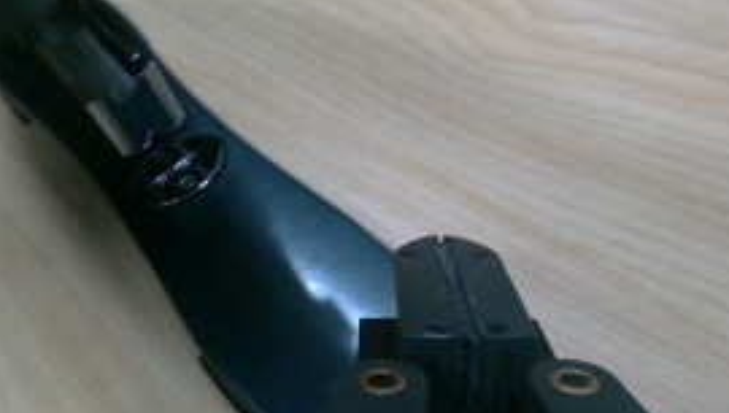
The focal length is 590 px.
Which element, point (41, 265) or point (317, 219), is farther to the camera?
point (41, 265)

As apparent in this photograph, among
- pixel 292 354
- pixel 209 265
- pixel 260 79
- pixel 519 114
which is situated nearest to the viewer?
pixel 292 354

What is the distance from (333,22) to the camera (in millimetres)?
220

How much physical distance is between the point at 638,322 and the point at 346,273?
6.7 centimetres

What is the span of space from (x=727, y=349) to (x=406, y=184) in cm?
8.8

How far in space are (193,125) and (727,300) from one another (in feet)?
0.478

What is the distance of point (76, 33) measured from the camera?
0.508 ft

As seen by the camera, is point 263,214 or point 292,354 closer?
point 292,354

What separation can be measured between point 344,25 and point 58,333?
5.44 inches

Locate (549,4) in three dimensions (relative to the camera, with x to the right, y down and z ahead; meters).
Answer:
(0.064, -0.069, 0.203)

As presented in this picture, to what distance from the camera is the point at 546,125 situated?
0.554ft

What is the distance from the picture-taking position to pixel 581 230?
14.5 cm

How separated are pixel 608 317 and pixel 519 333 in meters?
0.069

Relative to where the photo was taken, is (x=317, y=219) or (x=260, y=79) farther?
(x=260, y=79)

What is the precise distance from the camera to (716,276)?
13.0 centimetres

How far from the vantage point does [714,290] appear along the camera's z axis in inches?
5.06

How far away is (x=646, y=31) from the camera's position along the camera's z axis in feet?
0.608

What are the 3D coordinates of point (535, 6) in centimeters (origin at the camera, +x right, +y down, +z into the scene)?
(5.9, -6.8, 20.3)

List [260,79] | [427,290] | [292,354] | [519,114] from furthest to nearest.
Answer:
1. [260,79]
2. [519,114]
3. [292,354]
4. [427,290]

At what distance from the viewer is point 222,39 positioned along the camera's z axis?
0.228m

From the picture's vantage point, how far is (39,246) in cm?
18.0

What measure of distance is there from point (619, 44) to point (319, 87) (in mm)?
97

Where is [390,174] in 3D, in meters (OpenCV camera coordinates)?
(0.008, -0.009, 0.170)
